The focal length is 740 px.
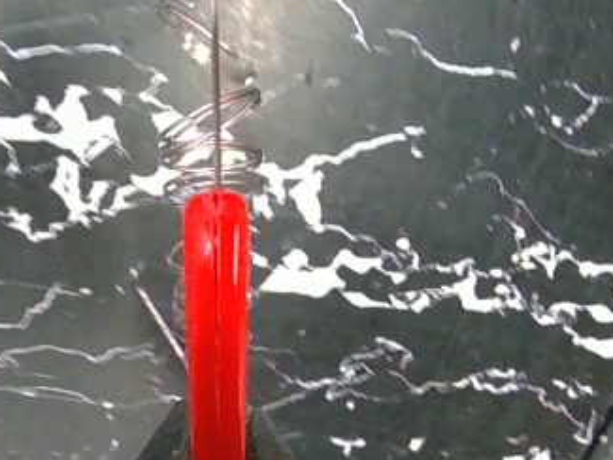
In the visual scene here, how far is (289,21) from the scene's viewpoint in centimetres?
24.5

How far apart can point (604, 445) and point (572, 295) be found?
10.0 centimetres

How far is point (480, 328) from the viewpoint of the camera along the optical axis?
31.8cm

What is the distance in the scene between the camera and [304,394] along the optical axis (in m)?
0.30

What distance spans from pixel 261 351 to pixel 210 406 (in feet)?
0.64

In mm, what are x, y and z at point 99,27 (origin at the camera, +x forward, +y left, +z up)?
(224, 62, 60)

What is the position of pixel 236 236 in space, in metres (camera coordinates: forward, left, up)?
(0.081, 0.008, -0.001)

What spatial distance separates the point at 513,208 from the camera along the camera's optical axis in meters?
0.30

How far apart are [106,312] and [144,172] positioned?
0.05 meters

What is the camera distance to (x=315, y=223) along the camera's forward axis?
0.27 m

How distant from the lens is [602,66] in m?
0.29

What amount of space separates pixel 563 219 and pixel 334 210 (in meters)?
0.10

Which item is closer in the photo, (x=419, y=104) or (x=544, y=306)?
(x=419, y=104)

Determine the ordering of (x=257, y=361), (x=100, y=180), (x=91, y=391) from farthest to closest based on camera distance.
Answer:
(x=257, y=361)
(x=91, y=391)
(x=100, y=180)

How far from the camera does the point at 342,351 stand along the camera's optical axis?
297mm

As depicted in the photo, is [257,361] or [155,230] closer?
[155,230]

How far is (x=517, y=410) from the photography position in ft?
1.13
